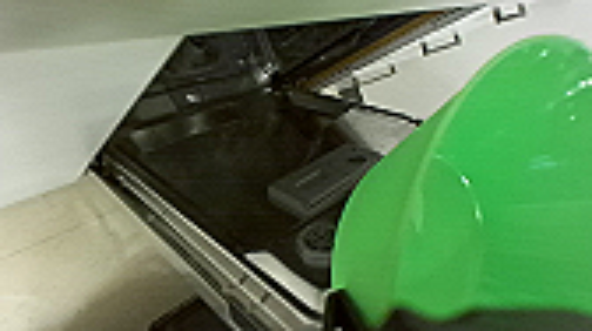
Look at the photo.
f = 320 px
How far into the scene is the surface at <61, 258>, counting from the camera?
77.5 centimeters.
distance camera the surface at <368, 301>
10.7 centimeters.
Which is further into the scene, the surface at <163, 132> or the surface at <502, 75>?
The surface at <163, 132>.
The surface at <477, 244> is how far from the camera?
19.8 centimeters.
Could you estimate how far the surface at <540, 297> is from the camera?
18.1 centimeters.
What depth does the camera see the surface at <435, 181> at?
18.8 centimeters.
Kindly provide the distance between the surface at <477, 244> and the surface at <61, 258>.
91.0 centimeters.
